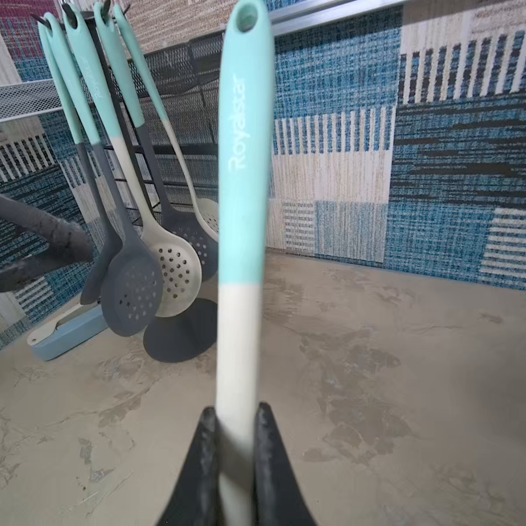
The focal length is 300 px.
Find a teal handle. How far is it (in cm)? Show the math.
Pixel: (245, 90)
Opposite edges: (218, 140), (272, 142)
Size in the image = √((272 − 218)² + (142 − 140)²) = 54 px
Actual size ≈ 1.4 cm
Distance = focal length × actual size / size in the image = 300 × 1.4 / 54 = 7.8 cm
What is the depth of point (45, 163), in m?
0.652
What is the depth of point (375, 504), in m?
0.272
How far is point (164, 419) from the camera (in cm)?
38.0
